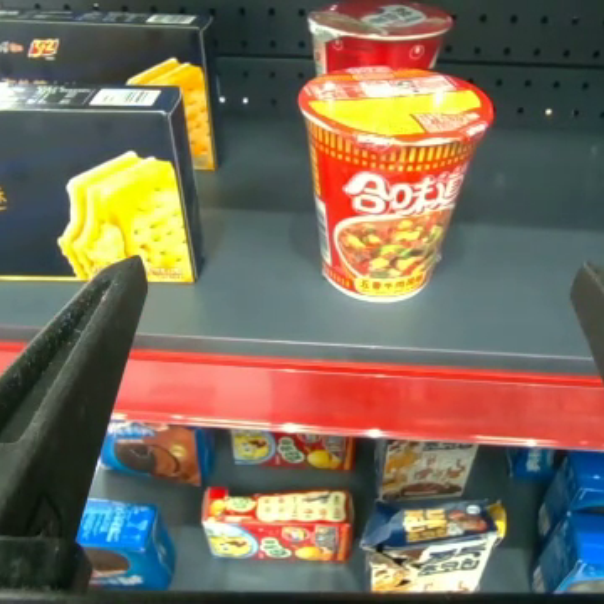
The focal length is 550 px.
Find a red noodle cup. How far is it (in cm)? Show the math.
Position in the image: (369, 32)
Edge pixels: (313, 38), (447, 31)
Size in the image = sqrt((447 - 313)^2 + (38 - 31)^2) = 134 px
Actual size: about 8.5 cm
Depth = focal length * actual size / size in the image = 550 * 8.5 / 134 = 34.9 cm
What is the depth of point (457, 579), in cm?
48.9
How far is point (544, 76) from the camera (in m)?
0.44
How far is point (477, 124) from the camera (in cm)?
23.8
